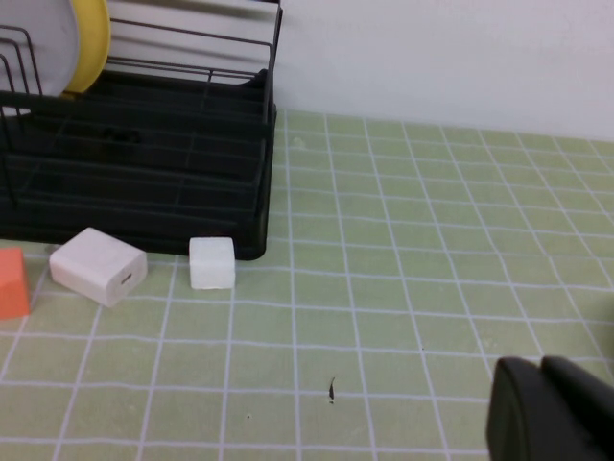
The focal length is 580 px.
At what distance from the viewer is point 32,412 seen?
1.235 ft

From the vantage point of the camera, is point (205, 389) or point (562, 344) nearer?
point (205, 389)

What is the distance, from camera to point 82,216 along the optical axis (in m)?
0.477

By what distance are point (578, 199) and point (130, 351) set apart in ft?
1.744

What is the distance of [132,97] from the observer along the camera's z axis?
0.656 metres

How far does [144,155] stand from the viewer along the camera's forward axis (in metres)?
0.587

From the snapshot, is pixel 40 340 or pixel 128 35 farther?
pixel 128 35

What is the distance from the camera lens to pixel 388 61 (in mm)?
714

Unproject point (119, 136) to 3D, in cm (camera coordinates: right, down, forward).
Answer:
(-19.0, -10.9, 59.9)

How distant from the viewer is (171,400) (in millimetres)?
399

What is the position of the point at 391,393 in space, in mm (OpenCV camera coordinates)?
(65, 112, 435)

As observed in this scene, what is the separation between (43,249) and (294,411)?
247 millimetres

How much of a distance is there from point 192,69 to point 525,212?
42.2cm

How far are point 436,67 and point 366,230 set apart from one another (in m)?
0.273

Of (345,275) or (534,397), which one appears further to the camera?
(345,275)

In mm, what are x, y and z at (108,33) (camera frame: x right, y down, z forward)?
(-197, -211, 589)

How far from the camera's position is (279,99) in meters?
0.736

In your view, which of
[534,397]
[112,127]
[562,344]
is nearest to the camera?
[534,397]

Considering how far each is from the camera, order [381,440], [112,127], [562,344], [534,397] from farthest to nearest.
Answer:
[112,127] > [562,344] > [381,440] > [534,397]

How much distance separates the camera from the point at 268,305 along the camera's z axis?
0.477m

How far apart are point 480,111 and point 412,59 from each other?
0.124 metres

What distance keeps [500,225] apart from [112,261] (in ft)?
1.297

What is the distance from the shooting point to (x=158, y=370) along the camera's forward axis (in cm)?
41.4
